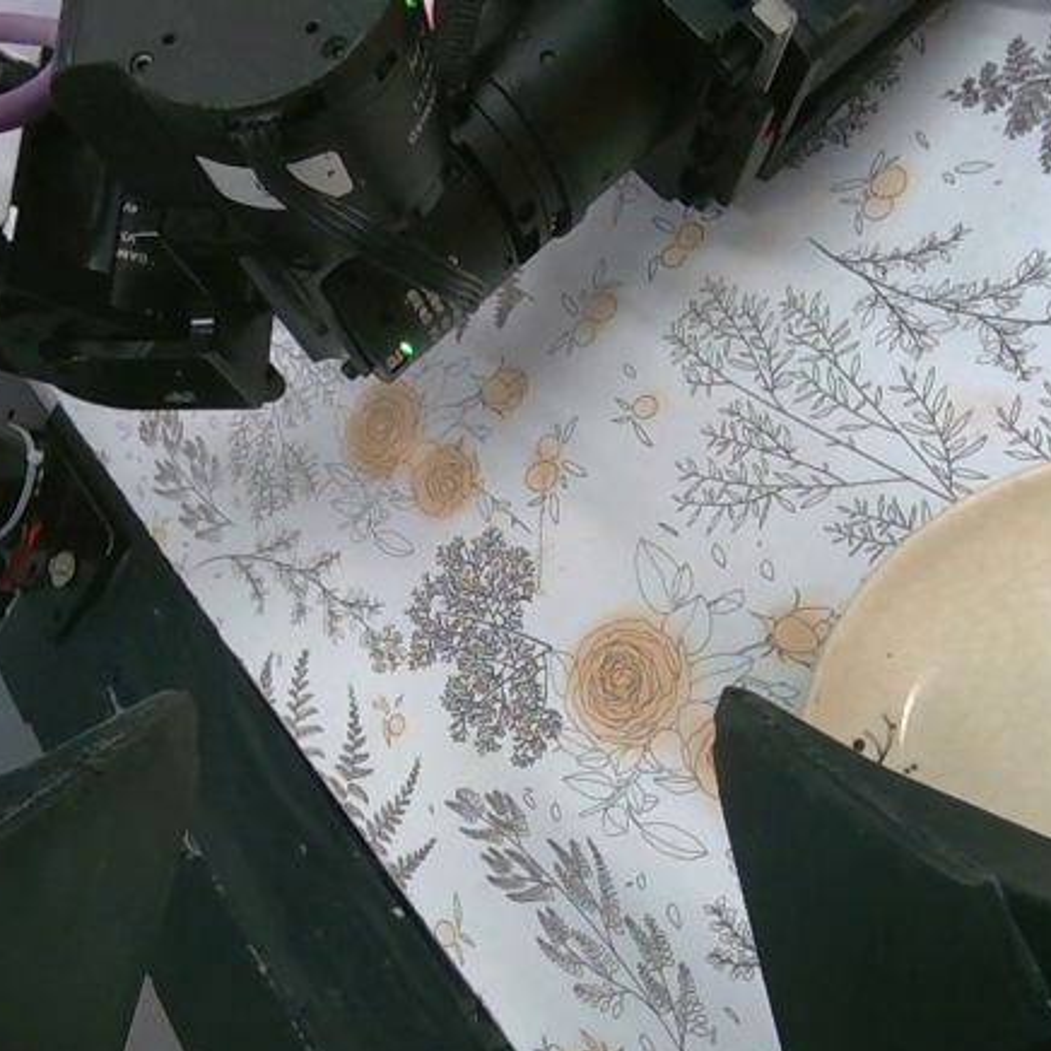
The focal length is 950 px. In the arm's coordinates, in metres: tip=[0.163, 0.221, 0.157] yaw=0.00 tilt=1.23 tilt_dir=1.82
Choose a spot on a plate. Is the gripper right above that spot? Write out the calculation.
Plate: pixel (1032, 661)
Where the gripper would land: (763, 774)
Error right in the picture: about 0.069 m
Error up in the picture: about 0.023 m
Picture right, in the arm's axes = (cos(yaw), sin(yaw)) = (cos(0.00), sin(0.00)) = (1.000, 0.000)
Picture up, in the arm's axes = (-sin(yaw), cos(yaw)) = (0.000, 1.000)
Move = error right * picture right + error up * picture up = 0.069 * (1.000, 0.000) + 0.023 * (0.000, 1.000) = (0.069, 0.023) m
Target = tip + move = (0.163, 0.221) + (0.069, 0.023) = (0.232, 0.244) m
Distance to move = sqrt(0.069^2 + 0.023^2) = 0.073 m
Lined up (within 0.02 m)? 0.073 >= 0.02, so no
